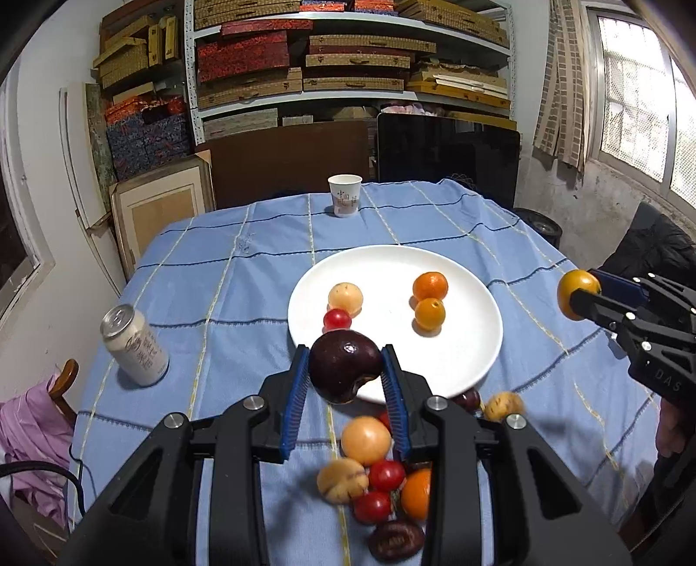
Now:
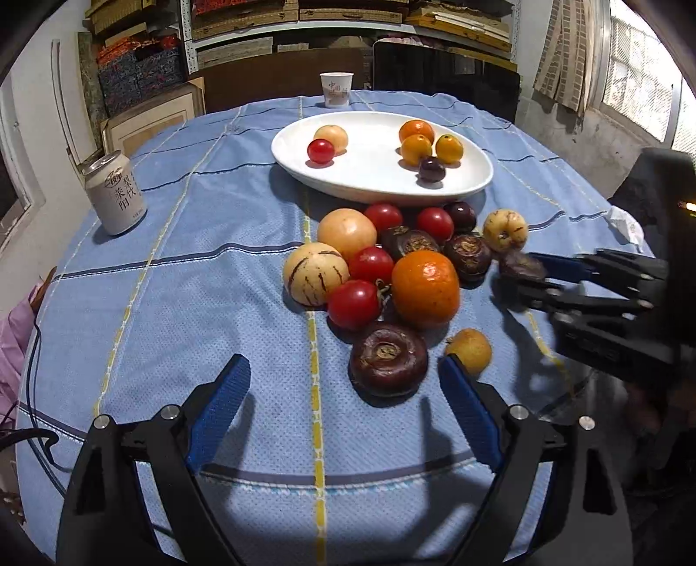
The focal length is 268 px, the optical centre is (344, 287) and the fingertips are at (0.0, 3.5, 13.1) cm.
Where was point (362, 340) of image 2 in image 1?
[379, 535]
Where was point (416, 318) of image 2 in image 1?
[417, 519]
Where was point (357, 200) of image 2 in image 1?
[375, 402]
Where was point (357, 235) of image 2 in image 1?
[375, 447]
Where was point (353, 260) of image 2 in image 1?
[372, 471]
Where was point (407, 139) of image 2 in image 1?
[421, 302]
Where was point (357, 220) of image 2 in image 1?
[375, 430]
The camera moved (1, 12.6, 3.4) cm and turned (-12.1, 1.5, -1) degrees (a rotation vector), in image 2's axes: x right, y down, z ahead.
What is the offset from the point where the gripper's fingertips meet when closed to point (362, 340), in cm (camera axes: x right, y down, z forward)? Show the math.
Same point in image 1: (379, 535)
Lens distortion: too large to triangulate
Depth by eye ≈ 13.7 cm
Right of the camera = (x − centre x) × depth / focal length = (362 − 344) × 13.7 / 268 = 0.9 cm
Down from the camera = (y − centre y) × depth / focal length = (340 − 287) × 13.7 / 268 = 2.7 cm
From the fingertips = (right, down, depth) − fingertips = (0.9, 2.7, 13.7) − (0.0, 3.5, 13.1) = (0.9, -0.8, 0.6) cm
Between the fingers? maybe
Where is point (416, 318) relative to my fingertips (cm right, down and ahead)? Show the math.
Same point in image 1: (417, 519)
Lens distortion: too large to triangulate
Depth by eye ≈ 14.0 cm
Right of the camera ≈ 3.9 cm
Down from the camera ≈ 1.7 cm
From the fingertips = (right, down, depth) − fingertips = (3.9, 1.7, 14.0) − (0.0, 3.5, 13.1) = (3.9, -1.8, 0.9) cm
Between the fingers? maybe
